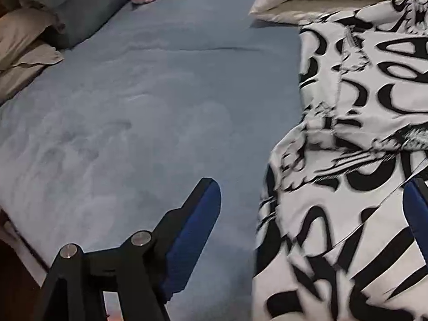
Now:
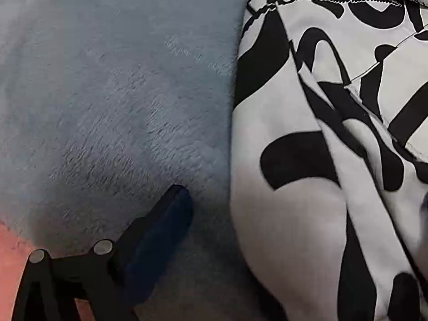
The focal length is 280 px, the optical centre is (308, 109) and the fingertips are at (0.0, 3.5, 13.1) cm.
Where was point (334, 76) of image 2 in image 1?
[316, 249]
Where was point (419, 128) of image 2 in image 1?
[384, 272]
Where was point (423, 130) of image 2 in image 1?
[387, 274]
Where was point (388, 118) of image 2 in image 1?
[354, 271]
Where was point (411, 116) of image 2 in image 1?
[380, 264]
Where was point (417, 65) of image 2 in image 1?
[391, 221]
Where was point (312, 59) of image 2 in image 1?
[304, 238]
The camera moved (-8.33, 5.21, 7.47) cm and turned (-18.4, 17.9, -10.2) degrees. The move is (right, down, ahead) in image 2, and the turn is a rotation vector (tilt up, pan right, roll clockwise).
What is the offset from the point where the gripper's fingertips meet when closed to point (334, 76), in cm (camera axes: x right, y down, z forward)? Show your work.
Same point in image 1: (316, 249)
Lens distortion: noticeable, but triangulation still works here
Without the rotation = (316, 249) rotated by (18.4, -17.9, 10.2) degrees = (213, 145)
Parallax in x = 213 − 334 = -121 px
Pixels from centre = 213 − 308 = -95 px
Depth = (focal length × move right − pixels from centre × move ahead) ÷ parallax = (280 × (-8.33) − (-95) × 7.47) ÷ (-121) = (-2332.4 − (-709.65)) ÷ (-121) = -1622.75 ÷ (-121) = 13.4 cm
Right of the camera = (x − centre x) × depth ÷ focal length = (334 − 308) × 13.4 ÷ 280 = 1.2 cm
Down from the camera = (y − centre y) × depth ÷ focal length = (76 − 109) × 13.4 ÷ 280 = -1.6 cm
From the fingertips = (right, down, depth) − fingertips = (1.2, -1.6, 13.4) − (0.0, 3.5, 13.1) = (1.2, -5.1, 0.3) cm
Between the fingers? no
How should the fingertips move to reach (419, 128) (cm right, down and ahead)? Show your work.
Same point in image 1: (384, 272)
Lens distortion: noticeable, but triangulation still works here
Without the rotation = (384, 272) rotated by (18.4, -17.9, 10.2) degrees = (272, 167)
Parallax in x = 272 − 419 = -147 px
Pixels from centre = 272 − 308 = -36 px
Depth = (focal length × move right − pixels from centre × move ahead) ÷ parallax = (280 × (-8.33) − (-36) × 7.47) ÷ (-147) = (-2332.4 − (-268.92)) ÷ (-147) = -2063.48 ÷ (-147) = 14.0 cm
Right of the camera ≈ 5.9 cm
Down from the camera ≈ 1.0 cm
From the fingertips = (right, down, depth) − fingertips = (5.9, 1.0, 14.0) − (0.0, 3.5, 13.1) = (5.9, -2.5, 0.9) cm
Between the fingers? no
